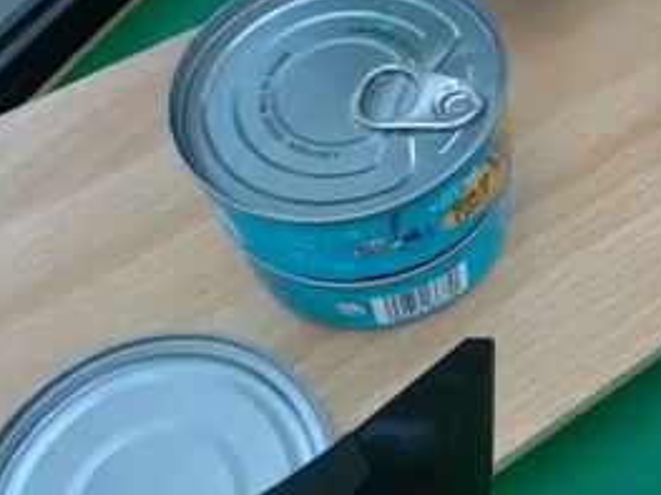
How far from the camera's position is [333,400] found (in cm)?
23.6

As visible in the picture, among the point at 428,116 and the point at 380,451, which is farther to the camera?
the point at 428,116

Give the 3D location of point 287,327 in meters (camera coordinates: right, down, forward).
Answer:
(-0.011, 0.024, 0.249)

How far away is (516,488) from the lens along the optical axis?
0.257m

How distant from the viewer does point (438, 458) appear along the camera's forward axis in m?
0.070

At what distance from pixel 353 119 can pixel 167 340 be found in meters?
0.072

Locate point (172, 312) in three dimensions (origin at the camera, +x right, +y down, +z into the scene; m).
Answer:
(-0.045, 0.019, 0.260)

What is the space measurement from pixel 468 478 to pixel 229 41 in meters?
0.168

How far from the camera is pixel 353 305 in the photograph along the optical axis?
8.98 inches

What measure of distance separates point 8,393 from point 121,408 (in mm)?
61

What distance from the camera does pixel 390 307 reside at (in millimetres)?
228

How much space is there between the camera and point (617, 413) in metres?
0.261

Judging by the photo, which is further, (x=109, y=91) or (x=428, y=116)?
(x=109, y=91)

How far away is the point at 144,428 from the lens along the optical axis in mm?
208

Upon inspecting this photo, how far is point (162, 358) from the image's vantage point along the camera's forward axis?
0.216m

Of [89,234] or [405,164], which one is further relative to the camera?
[89,234]

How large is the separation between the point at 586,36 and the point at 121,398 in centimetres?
19.3
